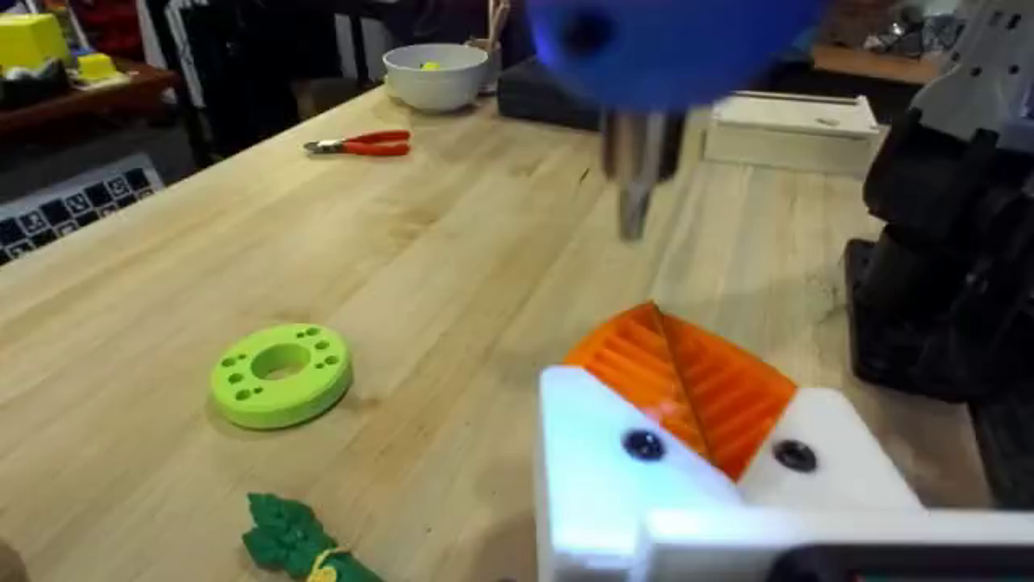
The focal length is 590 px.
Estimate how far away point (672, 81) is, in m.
0.07
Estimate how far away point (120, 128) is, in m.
3.24
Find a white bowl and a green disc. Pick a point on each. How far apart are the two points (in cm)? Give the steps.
White bowl: at (440, 89), depth: about 82.1 cm
Green disc: at (281, 372), depth: about 41.1 cm
Offset in the image plane: about 34.7 cm
Depth offset = 82.1 - 41.1 = 41.0 cm
Straight-line distance = sqrt(offset in the image plane^2 + depth offset^2) = sqrt(34.7^2 + 41.0^2) = 53.7 cm
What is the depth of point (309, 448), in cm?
36.2
